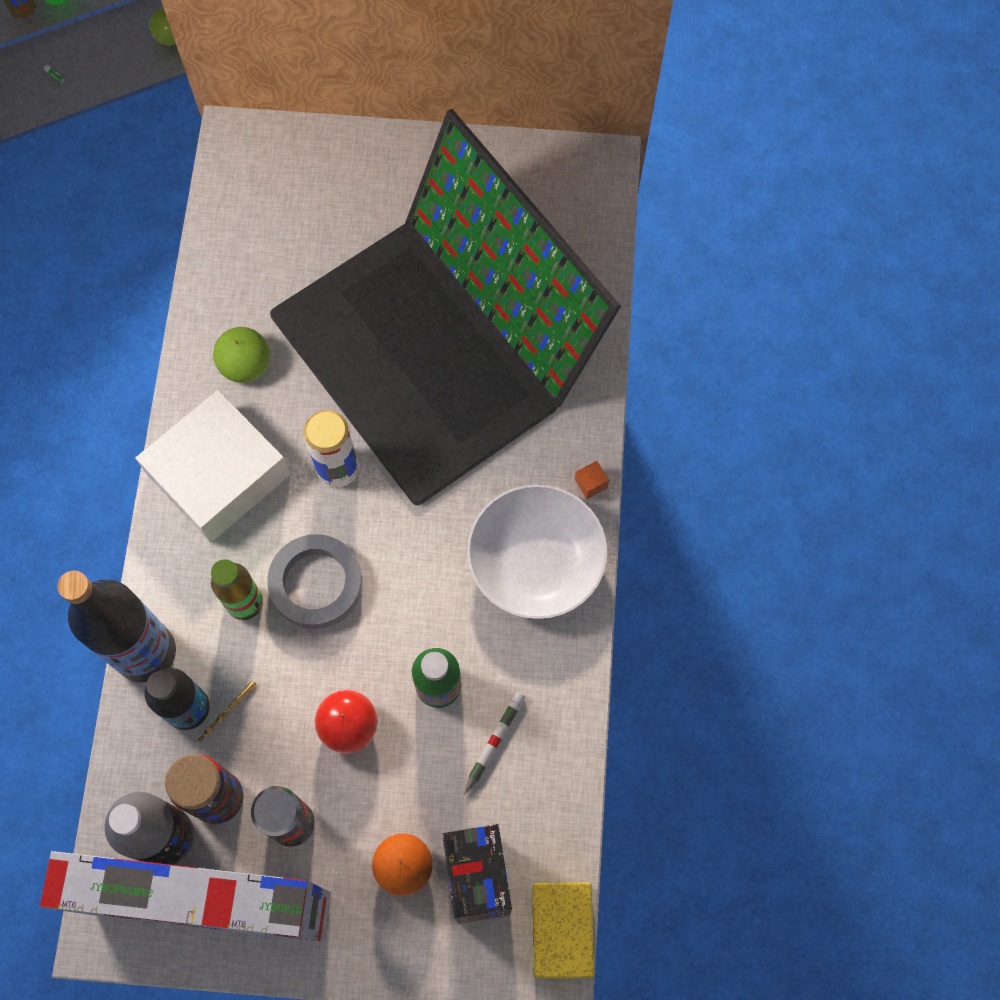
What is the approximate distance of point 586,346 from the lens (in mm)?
1674

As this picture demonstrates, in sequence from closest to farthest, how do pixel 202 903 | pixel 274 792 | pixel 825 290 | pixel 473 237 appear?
pixel 202 903, pixel 274 792, pixel 473 237, pixel 825 290

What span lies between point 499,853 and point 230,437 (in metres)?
0.61

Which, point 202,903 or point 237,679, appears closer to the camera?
point 202,903

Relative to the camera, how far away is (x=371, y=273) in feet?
6.00

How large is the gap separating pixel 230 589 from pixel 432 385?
384 millimetres

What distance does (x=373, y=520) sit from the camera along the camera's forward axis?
173.1 cm

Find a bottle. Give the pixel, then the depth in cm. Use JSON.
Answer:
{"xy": [176, 698], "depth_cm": 154.3}

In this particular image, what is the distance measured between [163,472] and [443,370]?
37.4cm

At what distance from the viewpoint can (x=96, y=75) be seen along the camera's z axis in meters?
2.93

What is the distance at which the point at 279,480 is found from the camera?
5.697ft

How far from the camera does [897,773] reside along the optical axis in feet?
8.13

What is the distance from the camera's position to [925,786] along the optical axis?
247.1 cm

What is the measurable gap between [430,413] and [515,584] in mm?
247

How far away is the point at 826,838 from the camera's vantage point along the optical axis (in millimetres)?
2441

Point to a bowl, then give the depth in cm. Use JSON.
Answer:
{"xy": [537, 551], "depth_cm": 171.4}

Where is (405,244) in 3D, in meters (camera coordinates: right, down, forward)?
(-0.125, -0.339, 1.843)

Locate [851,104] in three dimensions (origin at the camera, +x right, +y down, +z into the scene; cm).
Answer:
(74.1, -83.4, 293.0)

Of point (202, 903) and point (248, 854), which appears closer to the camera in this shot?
point (202, 903)
